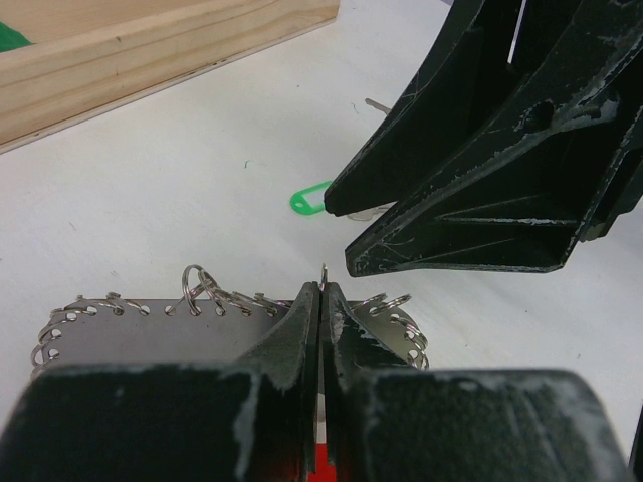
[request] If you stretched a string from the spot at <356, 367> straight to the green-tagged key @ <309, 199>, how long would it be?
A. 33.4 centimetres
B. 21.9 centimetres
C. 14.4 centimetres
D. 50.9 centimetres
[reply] B.
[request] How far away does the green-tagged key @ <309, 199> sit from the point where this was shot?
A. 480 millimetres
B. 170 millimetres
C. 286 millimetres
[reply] C.
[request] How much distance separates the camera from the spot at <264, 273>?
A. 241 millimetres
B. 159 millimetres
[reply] A.
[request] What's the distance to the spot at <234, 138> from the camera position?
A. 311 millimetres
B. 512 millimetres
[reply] A.
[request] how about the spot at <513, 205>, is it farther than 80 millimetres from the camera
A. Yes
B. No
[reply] A.
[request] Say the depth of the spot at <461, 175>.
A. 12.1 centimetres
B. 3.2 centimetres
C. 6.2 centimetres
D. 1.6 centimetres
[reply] A.
